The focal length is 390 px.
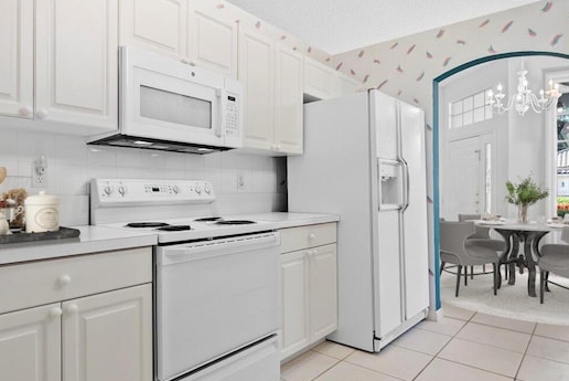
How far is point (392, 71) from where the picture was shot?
363cm

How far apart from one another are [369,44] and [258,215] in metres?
2.11

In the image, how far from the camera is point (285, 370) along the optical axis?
2.37m

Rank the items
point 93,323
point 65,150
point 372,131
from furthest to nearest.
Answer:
point 372,131
point 65,150
point 93,323

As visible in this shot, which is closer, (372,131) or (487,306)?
(372,131)

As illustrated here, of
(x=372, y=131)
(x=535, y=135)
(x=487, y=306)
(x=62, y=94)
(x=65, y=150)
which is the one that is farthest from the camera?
(x=535, y=135)

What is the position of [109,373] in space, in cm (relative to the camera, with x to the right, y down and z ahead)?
(-66, 69, 142)

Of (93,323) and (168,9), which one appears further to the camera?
(168,9)

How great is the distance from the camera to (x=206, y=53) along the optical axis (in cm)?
226

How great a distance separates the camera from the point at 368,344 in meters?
2.63

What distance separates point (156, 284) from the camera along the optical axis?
5.24 feet

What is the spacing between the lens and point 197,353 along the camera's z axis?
171cm

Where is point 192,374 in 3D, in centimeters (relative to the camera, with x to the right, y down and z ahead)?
(-41, 82, 169)

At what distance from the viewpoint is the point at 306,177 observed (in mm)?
2982

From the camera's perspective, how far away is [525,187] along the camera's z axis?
178 inches

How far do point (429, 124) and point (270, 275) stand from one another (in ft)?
6.93

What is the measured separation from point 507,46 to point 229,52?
217 cm

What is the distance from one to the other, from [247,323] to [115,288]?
752 millimetres

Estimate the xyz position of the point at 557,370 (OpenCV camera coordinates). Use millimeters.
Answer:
(1652, 1092, 2433)

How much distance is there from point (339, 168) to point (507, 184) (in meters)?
3.09

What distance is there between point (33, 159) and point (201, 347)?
3.99 ft

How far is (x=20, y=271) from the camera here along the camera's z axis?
1193 millimetres
